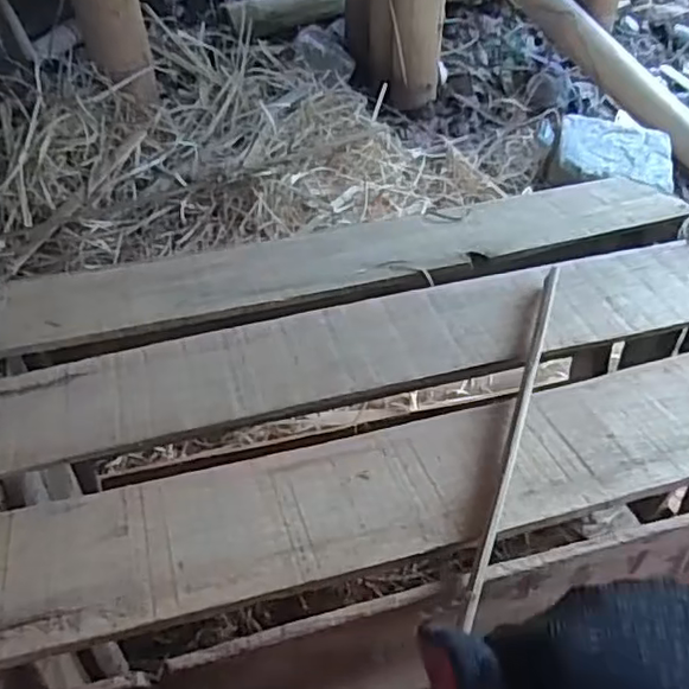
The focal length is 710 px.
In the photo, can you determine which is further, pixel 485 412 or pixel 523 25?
pixel 523 25

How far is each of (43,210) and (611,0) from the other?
1.278m

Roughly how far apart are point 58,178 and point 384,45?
25.97 inches

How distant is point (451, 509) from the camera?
37.8 centimetres

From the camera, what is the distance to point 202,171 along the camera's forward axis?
1.076m

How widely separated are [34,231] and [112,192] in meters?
0.125

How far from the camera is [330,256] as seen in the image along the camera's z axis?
57.2 centimetres

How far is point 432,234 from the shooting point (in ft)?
1.961

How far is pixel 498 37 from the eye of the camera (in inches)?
60.75

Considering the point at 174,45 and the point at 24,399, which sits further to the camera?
the point at 174,45

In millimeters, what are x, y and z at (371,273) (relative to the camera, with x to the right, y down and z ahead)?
(21, -55, 555)

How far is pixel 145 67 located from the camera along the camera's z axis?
1171 millimetres

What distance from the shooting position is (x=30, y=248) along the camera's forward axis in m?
0.962

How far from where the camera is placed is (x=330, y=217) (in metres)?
1.041

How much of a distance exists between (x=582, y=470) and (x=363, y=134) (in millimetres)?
930

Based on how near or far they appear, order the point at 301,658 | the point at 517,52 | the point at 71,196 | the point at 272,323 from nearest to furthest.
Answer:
the point at 301,658, the point at 272,323, the point at 71,196, the point at 517,52

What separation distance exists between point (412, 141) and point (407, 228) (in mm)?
726

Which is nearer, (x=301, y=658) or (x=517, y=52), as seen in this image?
(x=301, y=658)

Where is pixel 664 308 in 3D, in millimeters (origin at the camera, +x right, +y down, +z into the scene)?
(226, -25, 508)

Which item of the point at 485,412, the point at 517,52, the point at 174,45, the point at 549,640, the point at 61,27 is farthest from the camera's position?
the point at 517,52

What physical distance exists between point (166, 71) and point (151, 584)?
104.4 cm

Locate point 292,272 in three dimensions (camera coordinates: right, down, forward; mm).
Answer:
(-41, -57, 559)

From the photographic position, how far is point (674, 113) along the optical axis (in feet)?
4.279
